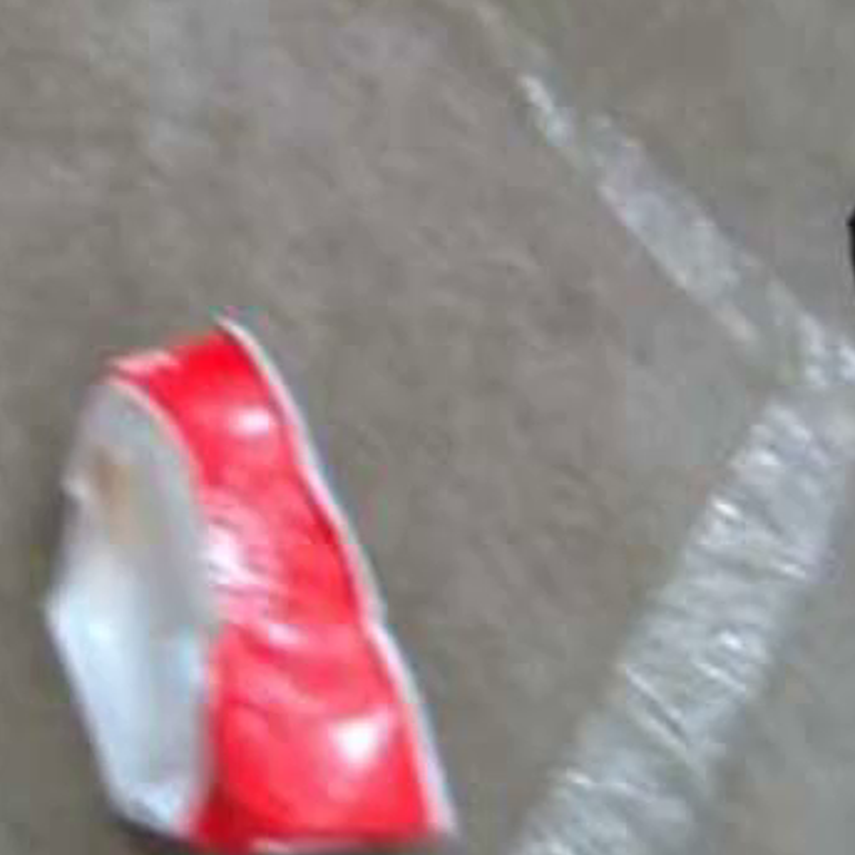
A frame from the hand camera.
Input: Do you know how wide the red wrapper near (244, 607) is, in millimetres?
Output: 104
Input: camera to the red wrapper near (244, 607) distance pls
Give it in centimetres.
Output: 35.7
